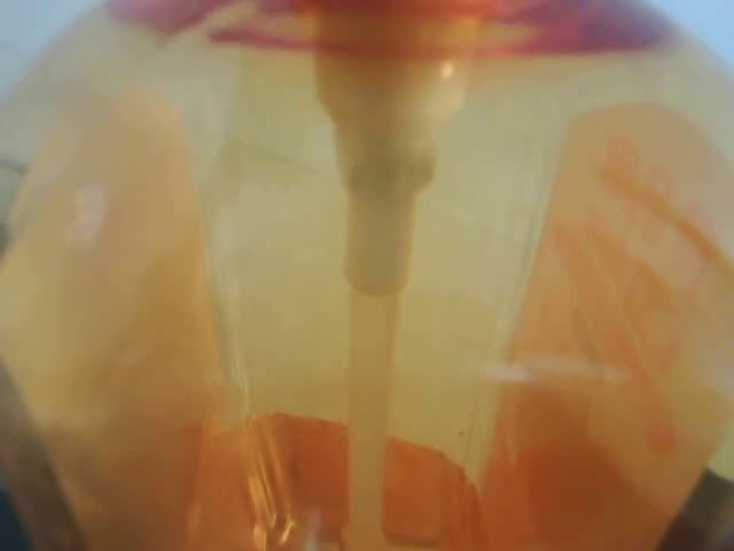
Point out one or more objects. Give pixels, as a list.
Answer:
- bottle [367, 286]

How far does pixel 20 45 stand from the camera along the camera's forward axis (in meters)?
0.449

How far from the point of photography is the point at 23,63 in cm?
45.2
